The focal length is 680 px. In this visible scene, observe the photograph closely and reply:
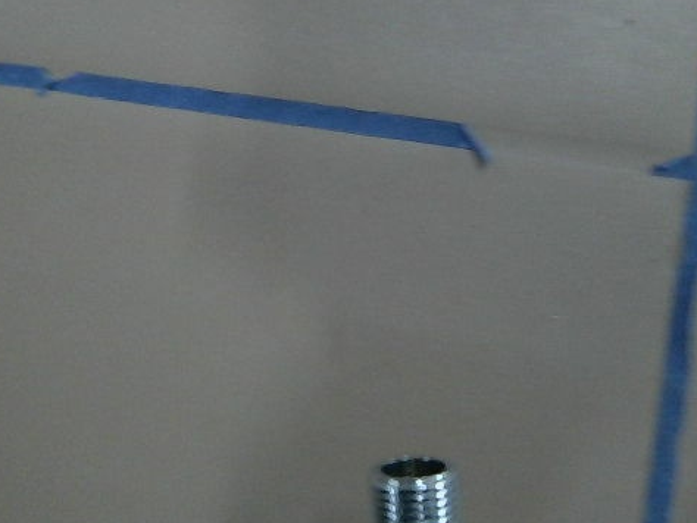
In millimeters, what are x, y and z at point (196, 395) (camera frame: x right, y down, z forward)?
(-63, 55, 283)

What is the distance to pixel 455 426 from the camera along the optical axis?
0.877 ft

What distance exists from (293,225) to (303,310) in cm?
3.5

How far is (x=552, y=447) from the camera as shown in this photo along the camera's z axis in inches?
10.33

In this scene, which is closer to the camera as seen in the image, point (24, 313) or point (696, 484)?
point (696, 484)

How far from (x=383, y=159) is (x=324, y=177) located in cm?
2.5

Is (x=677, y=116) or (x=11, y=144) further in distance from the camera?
(x=11, y=144)

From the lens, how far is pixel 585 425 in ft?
0.854

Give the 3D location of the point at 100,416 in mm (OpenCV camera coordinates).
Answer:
(-104, 65, 290)

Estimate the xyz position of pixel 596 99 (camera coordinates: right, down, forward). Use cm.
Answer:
(9.6, -6.3, 26.0)

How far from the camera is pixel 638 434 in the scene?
258 millimetres

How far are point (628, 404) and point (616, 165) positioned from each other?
3.61 inches

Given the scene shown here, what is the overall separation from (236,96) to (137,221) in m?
0.067

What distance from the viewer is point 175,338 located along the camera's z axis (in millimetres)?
285

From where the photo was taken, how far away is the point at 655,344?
25.7 centimetres

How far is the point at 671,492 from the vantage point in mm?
255

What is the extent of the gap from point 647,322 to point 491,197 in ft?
0.248

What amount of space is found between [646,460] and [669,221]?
9.1cm

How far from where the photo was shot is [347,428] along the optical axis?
0.273 m

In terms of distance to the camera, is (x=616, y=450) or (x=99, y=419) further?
(x=99, y=419)

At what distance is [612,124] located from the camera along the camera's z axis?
26.0 cm
